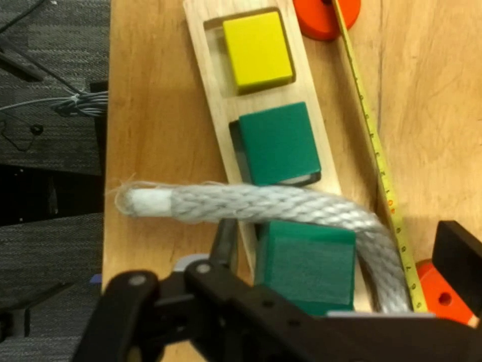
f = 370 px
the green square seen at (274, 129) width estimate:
1.2 in.
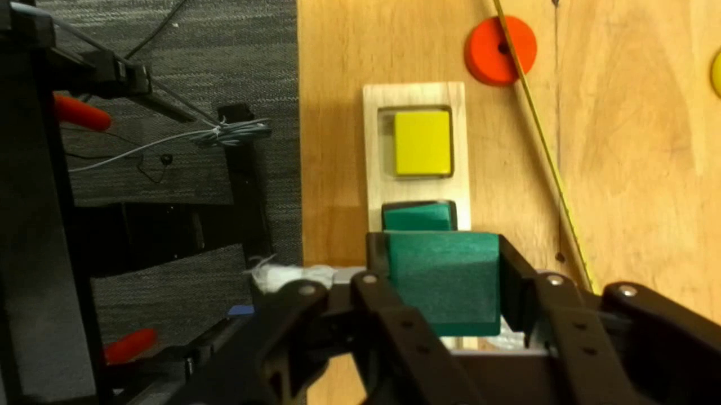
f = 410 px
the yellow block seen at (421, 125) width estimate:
1.1 in.
